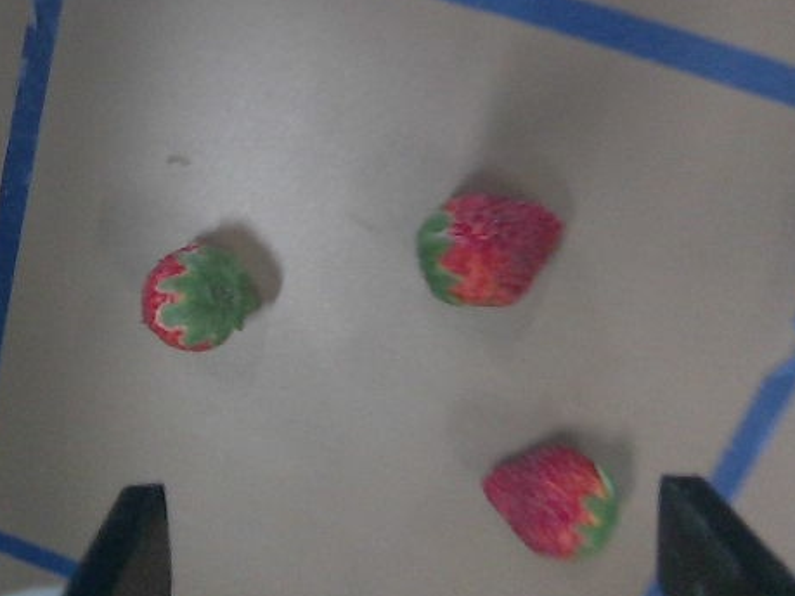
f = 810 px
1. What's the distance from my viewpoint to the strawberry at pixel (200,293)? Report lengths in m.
Approximately 0.226 m
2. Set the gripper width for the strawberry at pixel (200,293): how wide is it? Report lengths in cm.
Approximately 3.0 cm
